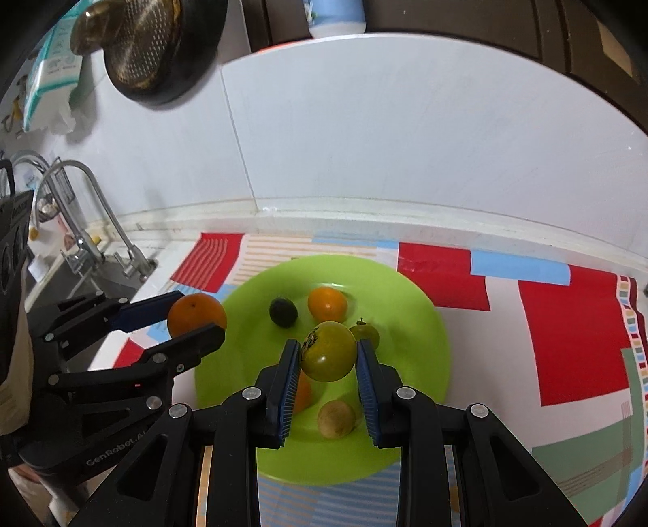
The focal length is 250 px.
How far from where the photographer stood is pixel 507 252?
0.24 meters

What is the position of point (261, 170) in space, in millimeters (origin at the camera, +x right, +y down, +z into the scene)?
(-82, -132, 276)

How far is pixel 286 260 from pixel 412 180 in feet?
0.56

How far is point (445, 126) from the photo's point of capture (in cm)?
18.7

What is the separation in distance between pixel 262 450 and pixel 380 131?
29.3 cm

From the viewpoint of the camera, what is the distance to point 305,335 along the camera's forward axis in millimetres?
222

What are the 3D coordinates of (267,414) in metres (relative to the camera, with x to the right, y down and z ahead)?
(-0.019, 0.042, 0.068)

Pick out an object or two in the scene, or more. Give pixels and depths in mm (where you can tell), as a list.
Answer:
- steel sink (81, 275)
- pale tan fruit (336, 418): 145 mm
- round orange-yellow fruit (327, 304): 211 mm
- yellow-green tomato (328, 356): 102 mm
- small green tomato (366, 333)
- small dark fruit (283, 311): 219 mm

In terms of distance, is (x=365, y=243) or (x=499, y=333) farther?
(x=365, y=243)

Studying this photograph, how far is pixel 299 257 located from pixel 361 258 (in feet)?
0.25

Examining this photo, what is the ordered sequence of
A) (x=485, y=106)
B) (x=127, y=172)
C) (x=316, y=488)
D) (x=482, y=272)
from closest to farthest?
(x=316, y=488) → (x=485, y=106) → (x=482, y=272) → (x=127, y=172)

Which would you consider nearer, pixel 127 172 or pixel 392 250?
pixel 392 250

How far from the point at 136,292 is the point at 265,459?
14.11 inches

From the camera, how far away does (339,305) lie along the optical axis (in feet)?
0.69

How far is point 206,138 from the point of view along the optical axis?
0.25 meters

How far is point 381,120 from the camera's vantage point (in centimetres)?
20.2

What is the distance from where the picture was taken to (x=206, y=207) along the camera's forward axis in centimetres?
33.9

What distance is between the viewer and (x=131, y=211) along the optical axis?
39.7 centimetres
